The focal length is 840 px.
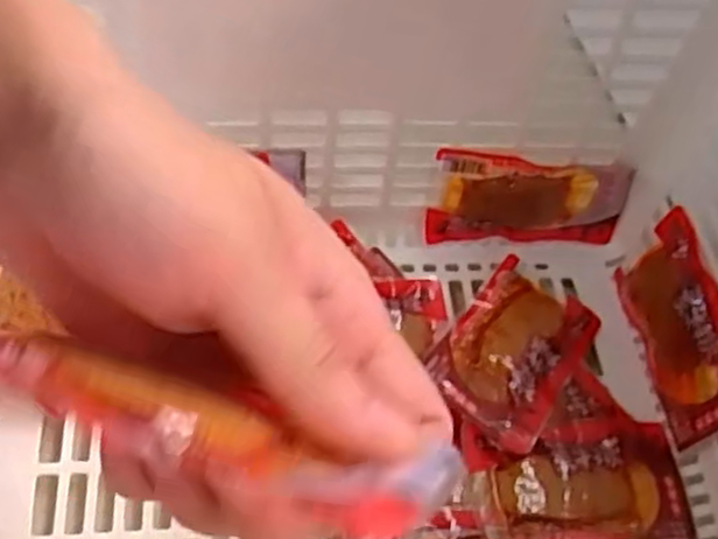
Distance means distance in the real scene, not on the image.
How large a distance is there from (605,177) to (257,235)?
1.118 ft

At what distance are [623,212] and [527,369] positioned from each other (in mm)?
115

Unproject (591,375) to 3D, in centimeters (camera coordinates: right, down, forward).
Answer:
(12.4, 5.6, 44.8)

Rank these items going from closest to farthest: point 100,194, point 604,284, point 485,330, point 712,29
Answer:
point 100,194 < point 712,29 < point 485,330 < point 604,284

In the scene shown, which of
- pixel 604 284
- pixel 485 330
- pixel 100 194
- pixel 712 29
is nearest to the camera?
pixel 100 194

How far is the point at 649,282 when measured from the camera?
0.45 metres

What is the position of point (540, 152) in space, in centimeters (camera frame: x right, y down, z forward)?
(9.6, -6.2, 44.6)

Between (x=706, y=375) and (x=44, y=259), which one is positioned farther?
(x=706, y=375)

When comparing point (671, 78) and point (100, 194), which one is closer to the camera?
point (100, 194)

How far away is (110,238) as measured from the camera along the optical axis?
6.43 inches

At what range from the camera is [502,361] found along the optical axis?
0.43m

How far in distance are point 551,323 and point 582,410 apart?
4.8 centimetres

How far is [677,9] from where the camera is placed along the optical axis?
15.44 inches

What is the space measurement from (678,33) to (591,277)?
146mm

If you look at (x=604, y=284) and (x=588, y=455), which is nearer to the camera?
(x=588, y=455)

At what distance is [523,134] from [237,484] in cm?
31.6

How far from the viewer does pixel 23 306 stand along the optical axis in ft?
1.30

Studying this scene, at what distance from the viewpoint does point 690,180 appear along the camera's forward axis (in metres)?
0.43

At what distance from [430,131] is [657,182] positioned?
12.6cm

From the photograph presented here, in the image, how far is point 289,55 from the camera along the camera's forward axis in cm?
39.6

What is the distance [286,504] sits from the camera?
16.6cm

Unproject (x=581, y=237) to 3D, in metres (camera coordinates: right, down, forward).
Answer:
(0.130, -0.019, 0.493)

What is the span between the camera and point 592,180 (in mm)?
465
